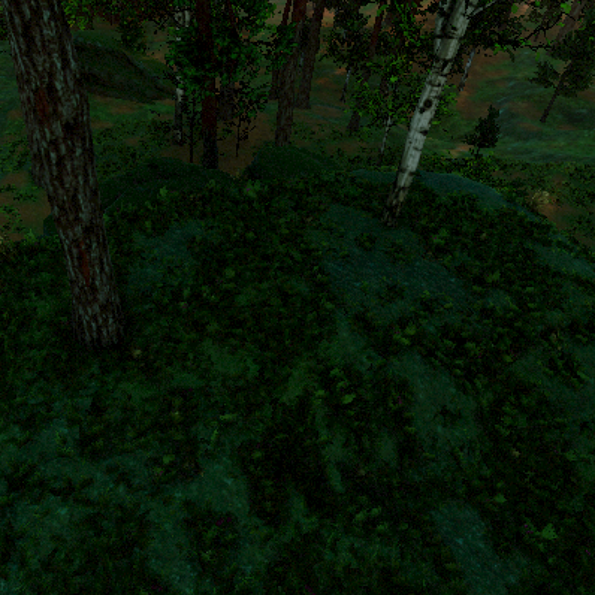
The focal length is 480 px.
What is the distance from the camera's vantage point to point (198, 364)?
9.05 meters

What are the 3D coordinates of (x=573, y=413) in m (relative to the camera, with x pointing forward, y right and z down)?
(11.98, 6.04, 2.54)

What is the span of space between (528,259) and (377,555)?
9.22 meters

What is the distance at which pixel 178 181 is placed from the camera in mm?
14995

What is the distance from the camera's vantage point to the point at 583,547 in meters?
10.4

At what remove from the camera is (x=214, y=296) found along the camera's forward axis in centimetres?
1013

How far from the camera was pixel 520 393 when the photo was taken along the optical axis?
11458mm

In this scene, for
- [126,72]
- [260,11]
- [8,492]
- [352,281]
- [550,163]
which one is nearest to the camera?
[8,492]

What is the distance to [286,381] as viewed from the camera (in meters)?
9.25

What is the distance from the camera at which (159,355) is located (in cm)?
904

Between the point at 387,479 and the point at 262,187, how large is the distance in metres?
8.08

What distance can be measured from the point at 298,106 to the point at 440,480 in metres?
35.9

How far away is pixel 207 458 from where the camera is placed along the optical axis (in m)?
7.97

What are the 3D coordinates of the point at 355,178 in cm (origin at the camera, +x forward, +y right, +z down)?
(1528, 171, -378)

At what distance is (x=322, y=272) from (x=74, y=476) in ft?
21.9

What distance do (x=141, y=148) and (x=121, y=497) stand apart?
2872 centimetres

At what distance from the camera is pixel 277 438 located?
867 cm

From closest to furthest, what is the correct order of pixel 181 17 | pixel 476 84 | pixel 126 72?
pixel 181 17, pixel 126 72, pixel 476 84

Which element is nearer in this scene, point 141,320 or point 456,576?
point 456,576

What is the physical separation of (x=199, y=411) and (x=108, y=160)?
2685 cm

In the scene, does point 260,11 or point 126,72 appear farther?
point 126,72

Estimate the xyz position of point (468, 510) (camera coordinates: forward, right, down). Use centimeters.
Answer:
(971, 306, 390)

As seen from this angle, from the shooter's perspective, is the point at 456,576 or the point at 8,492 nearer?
the point at 8,492
